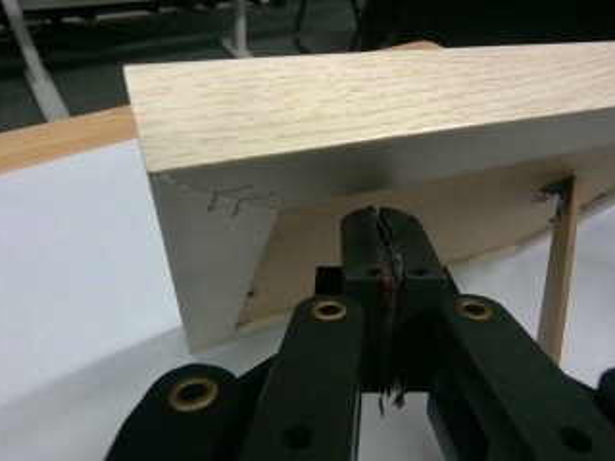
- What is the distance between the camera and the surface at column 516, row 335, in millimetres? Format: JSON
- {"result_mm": 64}
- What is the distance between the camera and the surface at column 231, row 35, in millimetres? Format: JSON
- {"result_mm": 1903}
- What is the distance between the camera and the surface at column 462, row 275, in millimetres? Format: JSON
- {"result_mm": 292}
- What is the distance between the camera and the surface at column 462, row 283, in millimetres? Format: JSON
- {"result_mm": 287}
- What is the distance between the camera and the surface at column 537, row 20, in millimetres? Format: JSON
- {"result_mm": 1056}
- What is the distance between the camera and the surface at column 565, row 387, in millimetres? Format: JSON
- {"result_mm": 52}
